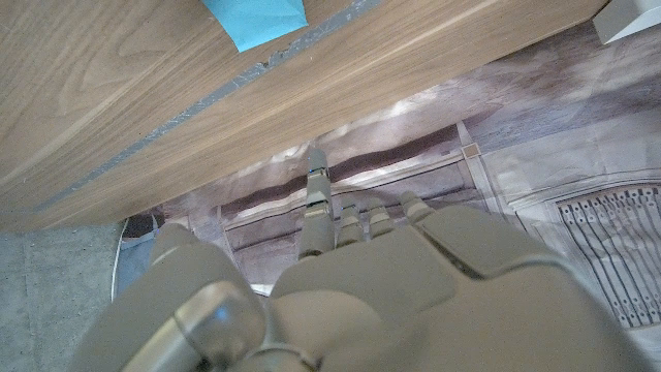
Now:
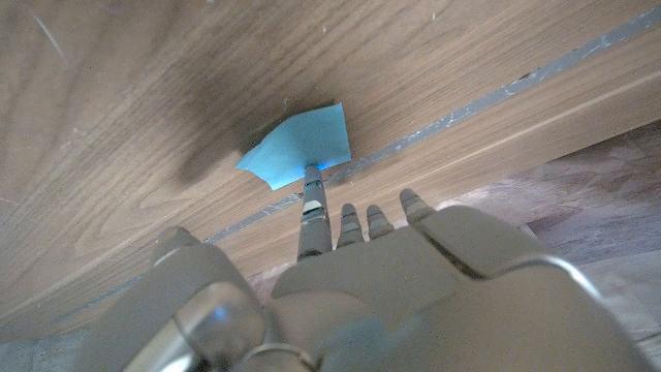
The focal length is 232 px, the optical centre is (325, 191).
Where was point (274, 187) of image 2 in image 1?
[240, 49]
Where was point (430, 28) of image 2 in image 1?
out of view
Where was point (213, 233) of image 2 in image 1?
[187, 104]
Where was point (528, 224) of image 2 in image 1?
[463, 121]
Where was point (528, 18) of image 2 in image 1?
out of view
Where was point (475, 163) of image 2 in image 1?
[421, 53]
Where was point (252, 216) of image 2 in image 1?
[223, 87]
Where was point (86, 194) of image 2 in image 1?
[69, 27]
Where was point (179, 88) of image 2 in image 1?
out of view
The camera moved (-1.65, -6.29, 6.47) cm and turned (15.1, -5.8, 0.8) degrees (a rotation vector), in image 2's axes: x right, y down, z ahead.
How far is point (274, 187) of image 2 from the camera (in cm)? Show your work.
Match in image 1: (240, 49)
Lens distortion: small, but non-square pixels can throw off triangulation
Depth ≈ 21.1 cm
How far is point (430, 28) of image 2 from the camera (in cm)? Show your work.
Match in image 1: out of view, so can't triangulate
Depth ≈ 11.2 cm
